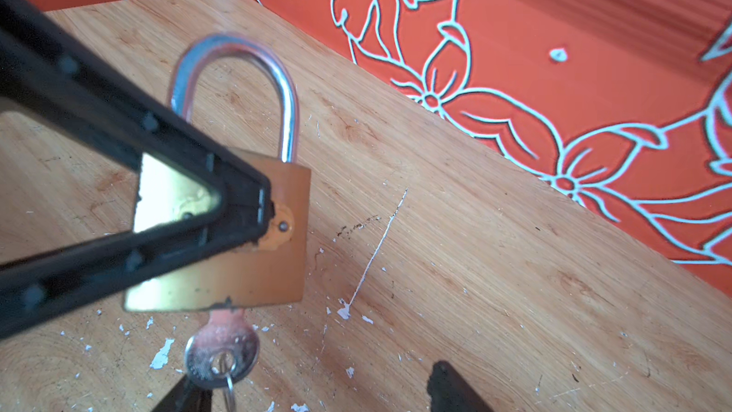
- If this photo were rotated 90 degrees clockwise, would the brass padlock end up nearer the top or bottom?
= top
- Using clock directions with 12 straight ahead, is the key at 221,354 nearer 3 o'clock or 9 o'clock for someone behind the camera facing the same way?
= 9 o'clock
